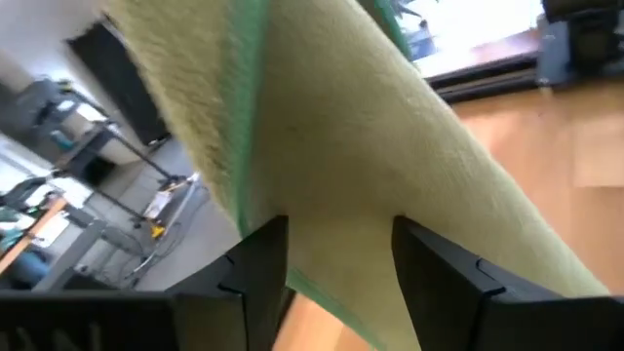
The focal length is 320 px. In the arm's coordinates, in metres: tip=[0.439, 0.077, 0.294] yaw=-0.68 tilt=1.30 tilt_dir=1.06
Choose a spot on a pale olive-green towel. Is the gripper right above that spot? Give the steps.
Pale olive-green towel: at (324, 137)
Where the gripper would land: (348, 238)
Offset right in the image ~ 0.009 m (as if seen from straight overhead; perspective puts the point's pixel left of the landing spot)
Offset up in the image ~ 0.014 m
Image right, in the arm's axes = (cos(yaw), sin(yaw)) = (cos(-0.68), sin(-0.68)) = (0.778, -0.629)
Image up, in the arm's axes = (-sin(yaw), cos(yaw)) = (0.629, 0.778)
Move = offset right * image right + offset up * image up = 0.009 * (0.778, -0.629) + 0.014 * (0.629, 0.778) = (0.016, 0.005) m
Target = tip + move = (0.439, 0.077) + (0.016, 0.005) = (0.455, 0.082) m
Distance to move = sqrt(0.016**2 + 0.005**2) = 0.017 m
Lined up (within 0.02 m)? 0.017 < 0.02, so yes
